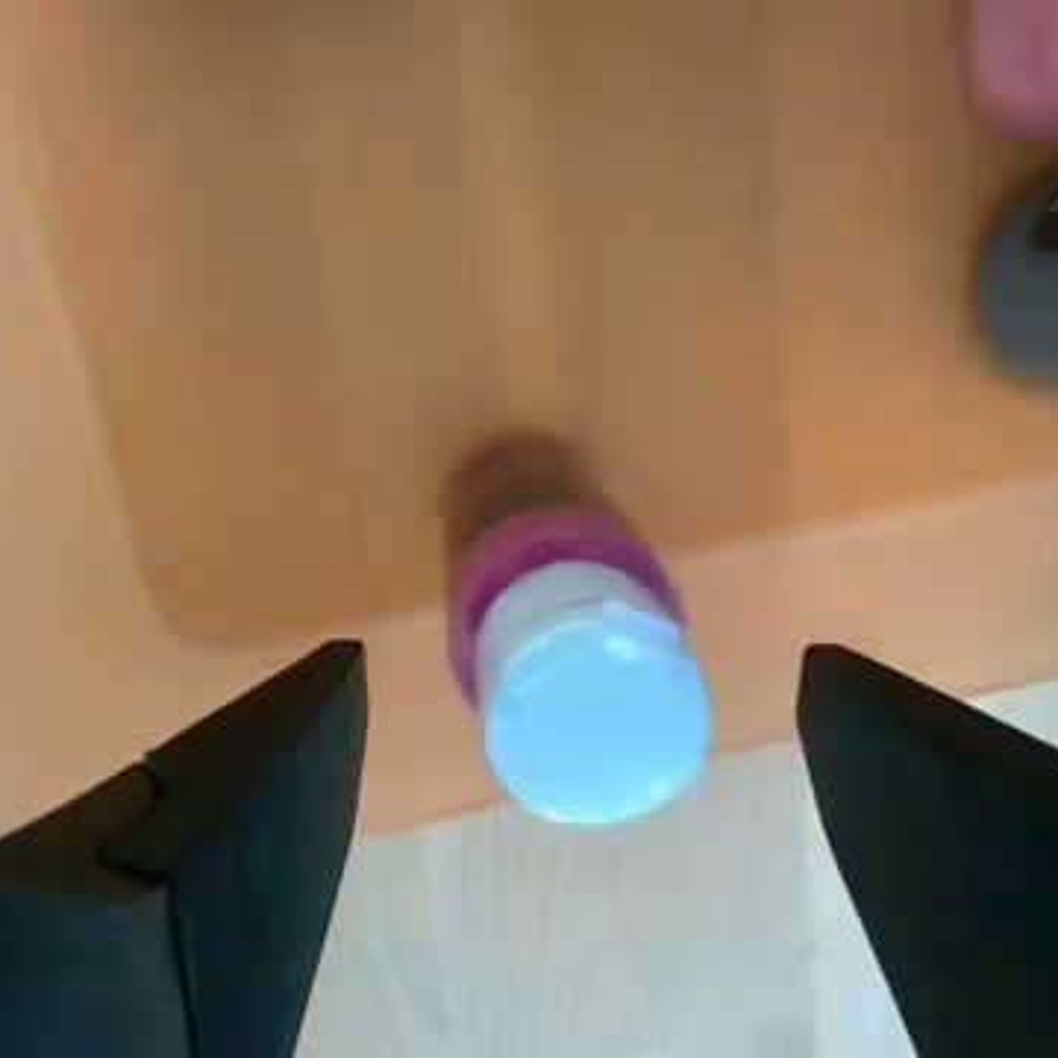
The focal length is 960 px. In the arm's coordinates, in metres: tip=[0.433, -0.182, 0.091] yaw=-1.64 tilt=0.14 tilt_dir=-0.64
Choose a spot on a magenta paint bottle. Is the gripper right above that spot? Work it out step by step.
Magenta paint bottle: pixel (577, 674)
Where the gripper would land: (595, 684)
Gap right in the image ≈ -0.002 m
Gap up in the image ≈ 0.001 m
Image right, in the arm's axes = (cos(yaw), sin(yaw)) = (cos(-1.64), sin(-1.64)) = (-0.069, -0.998)
Image up, in the arm's axes = (-sin(yaw), cos(yaw)) = (0.998, -0.069)
Move = gap right · image right + gap up · image up = -0.002 · (-0.069, -0.998) + 0.001 · (0.998, -0.069) = (0.001, 0.002) m
Target = tip + move = (0.433, -0.182) + (0.001, 0.002) = (0.434, -0.180) m
Length of the move = √(0.001² + 0.002²) = 0.002 m
Lined up (within 0.02 m)? 0.002 < 0.02, so yes
